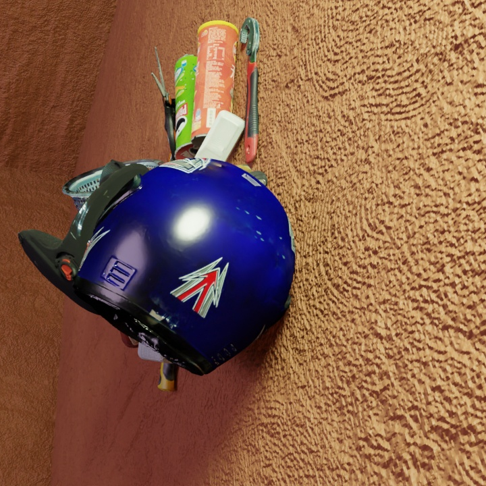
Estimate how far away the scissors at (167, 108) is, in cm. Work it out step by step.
Edge pixels: (154, 49), (175, 149)
Physical size across the line of sight ~ 19.8 cm
Size in pixels = sqrt((175 - 154)**2 + (149 - 49)**2) = 102 px
Focal length ~ 620 px
Depth = focal length * physical size / size in pixels = 620 * 19.8 / 102 = 120.4 cm
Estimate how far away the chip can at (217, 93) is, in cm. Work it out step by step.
Edge pixels: (206, 22), (198, 149)
Physical size across the line of sight ~ 22.0 cm
Size in pixels = sqrt((206 - 198)**2 + (149 - 22)**2) = 127 px
Depth = focal length * physical size / size in pixels = 620 * 22.0 / 127 = 107.4 cm
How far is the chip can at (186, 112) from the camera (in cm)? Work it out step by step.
Edge pixels: (186, 54), (181, 159)
Physical size across the line of sight ~ 20.1 cm
Size in pixels = sqrt((186 - 181)**2 + (159 - 54)**2) = 105 px
Depth = focal length * physical size / size in pixels = 620 * 20.1 / 105 = 118.7 cm
